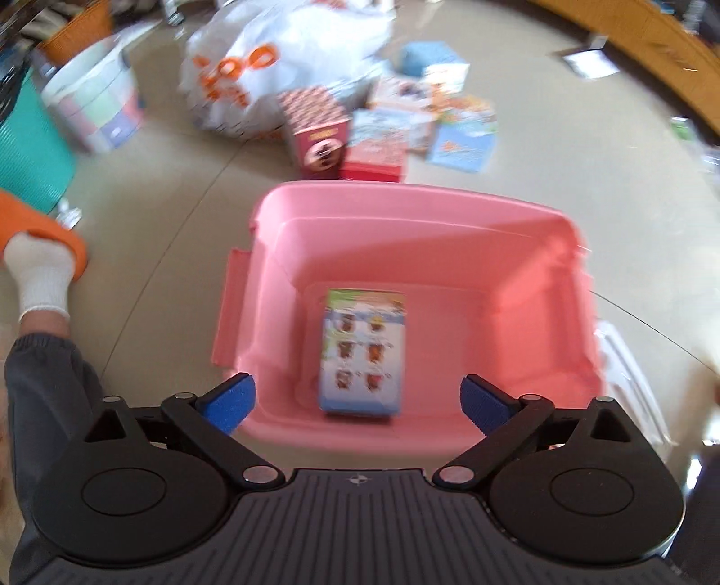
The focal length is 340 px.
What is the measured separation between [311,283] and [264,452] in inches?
7.43

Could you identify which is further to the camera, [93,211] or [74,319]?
[93,211]

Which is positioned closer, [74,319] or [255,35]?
[255,35]

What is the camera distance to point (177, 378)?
340mm

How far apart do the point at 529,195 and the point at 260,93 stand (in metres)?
0.408

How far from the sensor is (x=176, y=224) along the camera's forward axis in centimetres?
41.0

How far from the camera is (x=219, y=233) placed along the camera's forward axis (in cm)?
40.5

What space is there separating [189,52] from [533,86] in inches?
26.79

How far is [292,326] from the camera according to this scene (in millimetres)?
307

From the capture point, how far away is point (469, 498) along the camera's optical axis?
0.171 feet

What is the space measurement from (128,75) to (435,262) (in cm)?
60.0

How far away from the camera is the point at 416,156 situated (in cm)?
45.3

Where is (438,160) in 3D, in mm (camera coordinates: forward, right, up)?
(436, 114, 191)

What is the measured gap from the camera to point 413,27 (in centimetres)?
62.3

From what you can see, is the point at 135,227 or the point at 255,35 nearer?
the point at 255,35

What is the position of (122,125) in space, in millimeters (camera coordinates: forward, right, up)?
(432, -423, 307)

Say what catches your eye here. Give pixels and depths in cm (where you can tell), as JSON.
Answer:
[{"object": "red patterned box", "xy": [316, 131], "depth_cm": 33.6}, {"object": "pink bin", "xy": [531, 279], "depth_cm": 30.1}, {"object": "tiled floor", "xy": [148, 193], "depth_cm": 42.9}, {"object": "teal ribbed container", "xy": [26, 149]}]

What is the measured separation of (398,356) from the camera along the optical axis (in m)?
0.286
